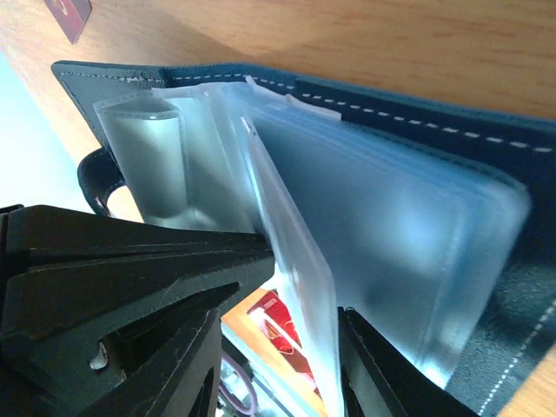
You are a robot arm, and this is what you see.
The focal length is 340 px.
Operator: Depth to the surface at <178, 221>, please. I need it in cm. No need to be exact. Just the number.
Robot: 14
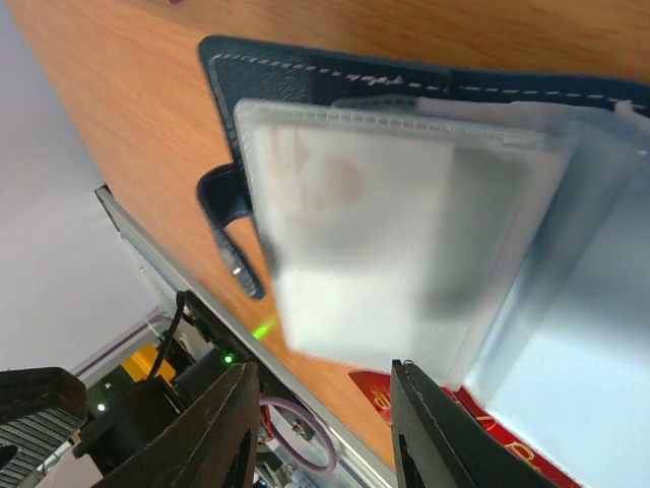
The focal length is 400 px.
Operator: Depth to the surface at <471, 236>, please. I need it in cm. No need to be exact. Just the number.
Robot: 8
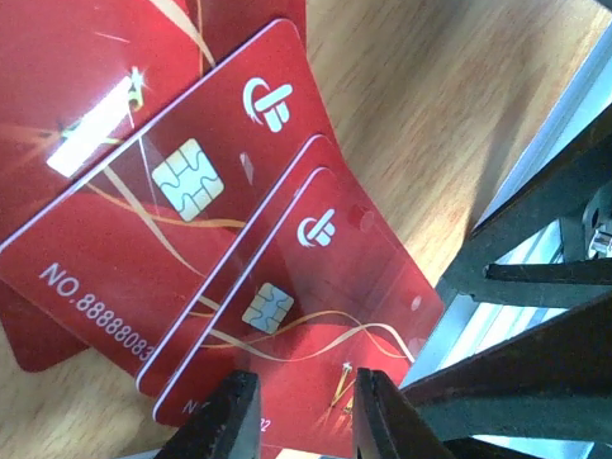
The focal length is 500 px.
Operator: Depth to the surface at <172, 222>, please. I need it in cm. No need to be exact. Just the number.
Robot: 7
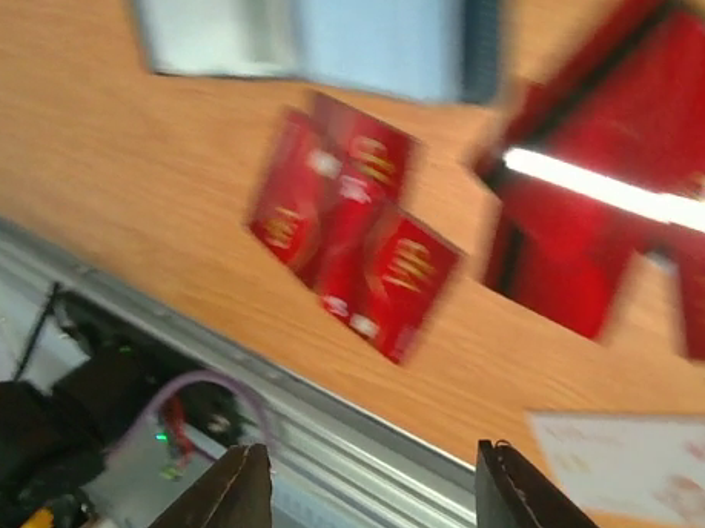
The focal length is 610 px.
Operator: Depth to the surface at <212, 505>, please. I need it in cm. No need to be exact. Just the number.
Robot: 7
